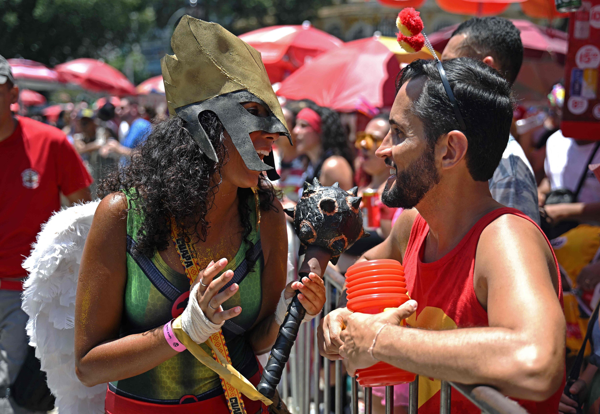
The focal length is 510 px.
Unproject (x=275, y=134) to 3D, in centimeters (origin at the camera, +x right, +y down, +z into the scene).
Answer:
(-10, -30, 207)

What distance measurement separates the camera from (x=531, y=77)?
24.7 ft

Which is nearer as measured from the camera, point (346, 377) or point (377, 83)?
point (346, 377)

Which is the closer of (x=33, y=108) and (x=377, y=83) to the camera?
(x=377, y=83)

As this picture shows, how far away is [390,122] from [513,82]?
1579mm

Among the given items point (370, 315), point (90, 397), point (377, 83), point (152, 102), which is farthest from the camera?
point (152, 102)

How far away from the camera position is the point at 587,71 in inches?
131

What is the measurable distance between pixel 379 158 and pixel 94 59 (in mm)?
30143

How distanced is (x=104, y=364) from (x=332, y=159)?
3.68 meters

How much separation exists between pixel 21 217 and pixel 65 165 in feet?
1.64

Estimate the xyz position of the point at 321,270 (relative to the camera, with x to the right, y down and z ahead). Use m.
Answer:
(0.08, 0.24, 1.93)

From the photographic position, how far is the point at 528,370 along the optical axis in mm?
1226

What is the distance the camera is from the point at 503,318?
133 centimetres

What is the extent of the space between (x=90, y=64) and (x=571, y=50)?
16.7 metres

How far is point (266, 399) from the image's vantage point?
1.88 meters

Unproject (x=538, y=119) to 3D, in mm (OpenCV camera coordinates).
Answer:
(3013, -1109, 6398)

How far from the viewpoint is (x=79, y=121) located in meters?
10.4

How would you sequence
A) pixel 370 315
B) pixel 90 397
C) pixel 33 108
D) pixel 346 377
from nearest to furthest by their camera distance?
pixel 370 315
pixel 90 397
pixel 346 377
pixel 33 108

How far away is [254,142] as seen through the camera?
2.03 metres

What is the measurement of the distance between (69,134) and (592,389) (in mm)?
14438

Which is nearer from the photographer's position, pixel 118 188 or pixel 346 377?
pixel 118 188

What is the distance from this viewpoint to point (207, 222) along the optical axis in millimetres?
2037

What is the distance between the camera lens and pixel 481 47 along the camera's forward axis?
285 cm
